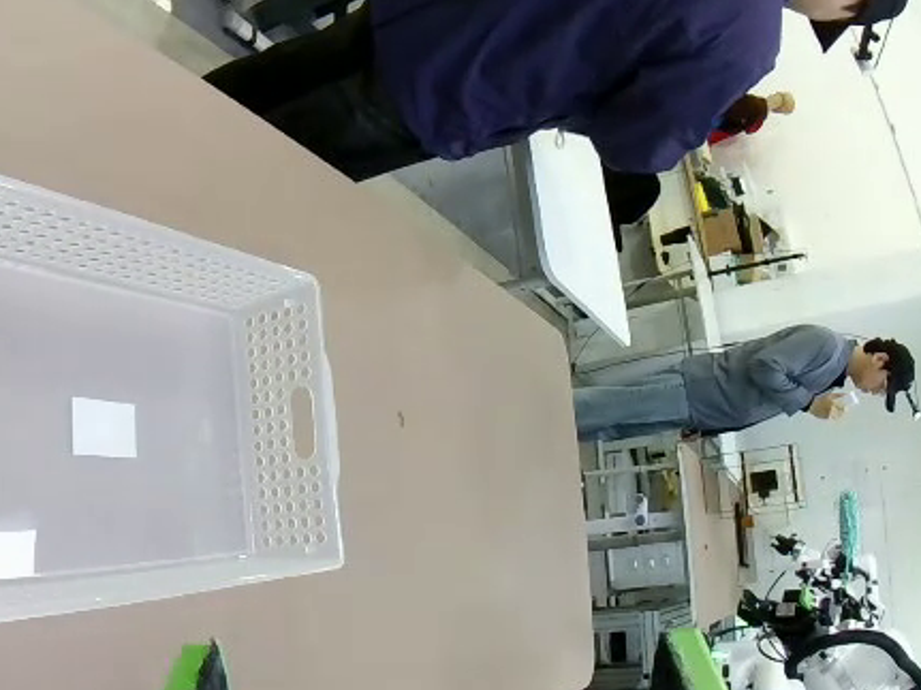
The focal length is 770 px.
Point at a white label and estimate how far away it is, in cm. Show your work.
Position in the image: (105, 430)
Endpoints: (103, 400), (103, 456)
Span in the image = 456 - 400 = 56 px
Real span ≈ 3.5 cm
Distance = focal length * real span / span in the image = 770 * 3.5 / 56 = 48.1 cm
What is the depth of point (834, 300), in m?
3.715
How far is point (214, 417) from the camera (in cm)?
54.7
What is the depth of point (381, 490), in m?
0.722
